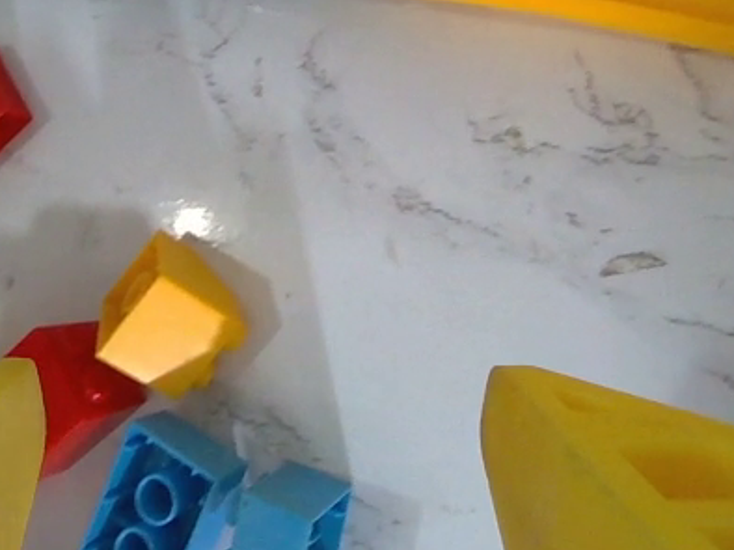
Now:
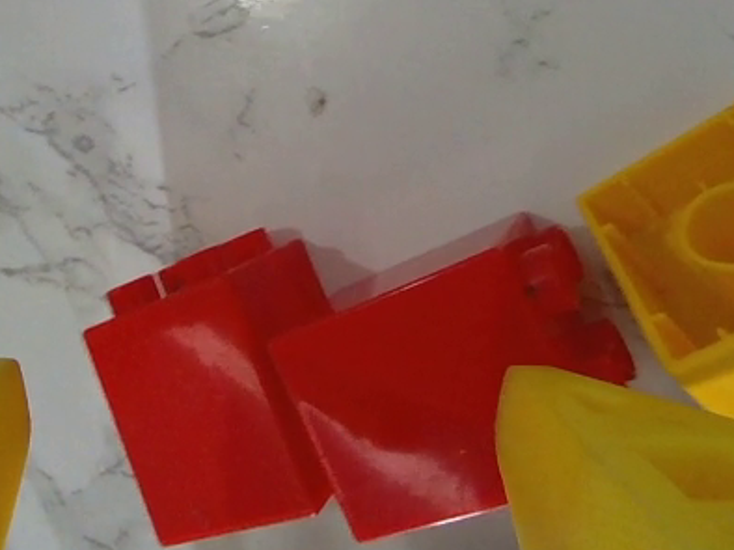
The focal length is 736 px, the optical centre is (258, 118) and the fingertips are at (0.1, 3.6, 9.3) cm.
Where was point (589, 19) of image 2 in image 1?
[110, 216]
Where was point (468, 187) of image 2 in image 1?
[74, 309]
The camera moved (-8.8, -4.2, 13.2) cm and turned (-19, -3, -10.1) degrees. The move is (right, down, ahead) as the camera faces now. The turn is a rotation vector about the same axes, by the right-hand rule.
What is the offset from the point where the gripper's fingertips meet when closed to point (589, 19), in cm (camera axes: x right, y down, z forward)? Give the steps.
Same point in image 1: (110, 216)
Lens distortion: small
Corrected for the turn = (110, 216) rotated by (19, 3, 10.1) degrees = (155, -54)
Disparity in x = 155 - 589 = -434 px
Pixels from centre = 155 - 258 = -103 px
Depth = (focal length · move right - pixels from centre · move ahead) / disparity = (736 · (-8.8) - (-103) · 13.2) / (-434) = (-6476.8 - (-1359.6)) / (-434) = -5117.2 / (-434) = 11.8 cm
Right of the camera = (x - centre x) · depth / focal length = (589 - 258) · 11.8 / 736 = 5.3 cm
Down from the camera = (y - centre y) · depth / focal length = (19 - 118) · 11.8 / 736 = -1.6 cm
From the fingertips = (right, down, depth) - fingertips = (5.3, -1.6, 11.8) - (0.1, 3.6, 9.3) = (5.2, -5.2, 2.5) cm
If I closed now, would that point be between the fingertips? no
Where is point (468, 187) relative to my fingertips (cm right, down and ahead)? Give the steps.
Same point in image 1: (74, 309)
Lens distortion: small
Corrected for the turn = (74, 309) rotated by (19, 3, 10.1) degrees = (110, 31)
Disparity in x = 110 - 468 = -358 px
Pixels from centre = 110 - 258 = -148 px
Depth = (focal length · move right - pixels from centre · move ahead) / disparity = (736 · (-8.8) - (-148) · 13.2) / (-358) = (-6476.8 - (-1953.6)) / (-358) = -4523.2 / (-358) = 12.6 cm
Right of the camera = (x - centre x) · depth / focal length = (468 - 258) · 12.6 / 736 = 3.6 cm
Down from the camera = (y - centre y) · depth / focal length = (187 - 118) · 12.6 / 736 = 1.2 cm
From the fingertips = (right, down, depth) - fingertips = (3.6, 1.2, 12.6) - (0.1, 3.6, 9.3) = (3.5, -2.4, 3.3) cm
If I closed now, would that point be between the fingertips? no
